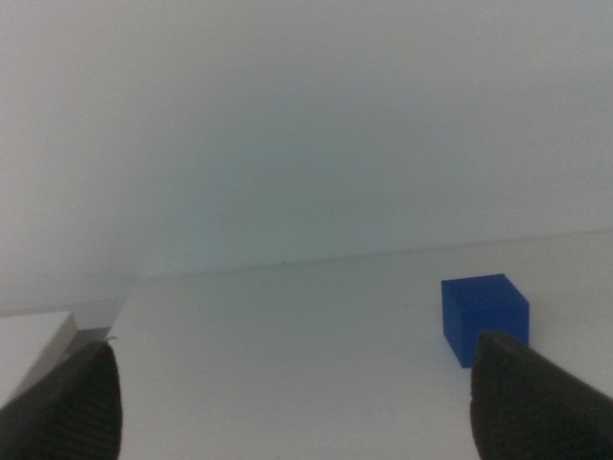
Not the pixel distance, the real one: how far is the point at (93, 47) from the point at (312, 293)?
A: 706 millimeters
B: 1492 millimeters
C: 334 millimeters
C: 334 millimeters
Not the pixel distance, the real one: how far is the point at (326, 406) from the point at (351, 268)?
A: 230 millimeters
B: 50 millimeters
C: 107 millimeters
A: 230 millimeters
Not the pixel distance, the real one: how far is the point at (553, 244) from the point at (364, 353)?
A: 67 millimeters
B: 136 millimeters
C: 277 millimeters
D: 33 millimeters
C: 277 millimeters
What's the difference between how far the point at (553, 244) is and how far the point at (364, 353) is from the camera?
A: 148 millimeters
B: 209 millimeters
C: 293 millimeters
A: 148 millimeters
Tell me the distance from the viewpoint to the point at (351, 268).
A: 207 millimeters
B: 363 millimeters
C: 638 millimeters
C: 638 millimeters
